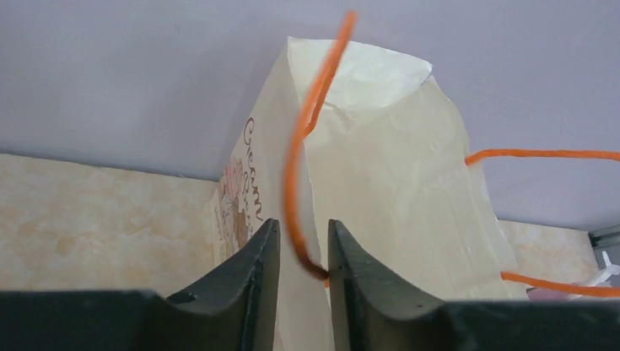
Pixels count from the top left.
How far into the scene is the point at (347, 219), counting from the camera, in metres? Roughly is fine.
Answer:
0.25 metres.
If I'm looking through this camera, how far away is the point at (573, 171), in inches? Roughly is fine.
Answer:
19 inches.
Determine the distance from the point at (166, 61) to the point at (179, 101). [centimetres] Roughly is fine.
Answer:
5 centimetres.
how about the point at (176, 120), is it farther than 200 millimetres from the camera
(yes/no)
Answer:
Yes.
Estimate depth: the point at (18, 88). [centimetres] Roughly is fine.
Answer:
29 centimetres.
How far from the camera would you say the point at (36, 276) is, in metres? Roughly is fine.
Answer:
0.33 metres.
